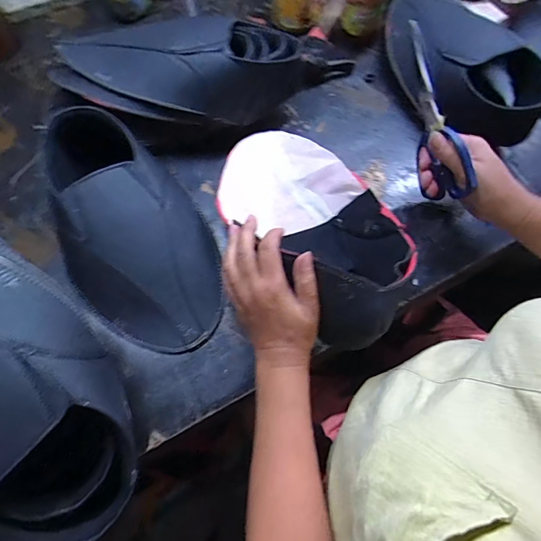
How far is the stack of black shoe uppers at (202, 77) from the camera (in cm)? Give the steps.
Endpoints: (55, 52), (352, 70)
True size ≈ 39.1 cm
Size in the image = √((352 - 55)² + (70 - 52)²) = 298 px
Focal length ≈ 390 px
Depth = focal length · true size / size in the image = 390 · 39.1 / 298 = 51.2 cm
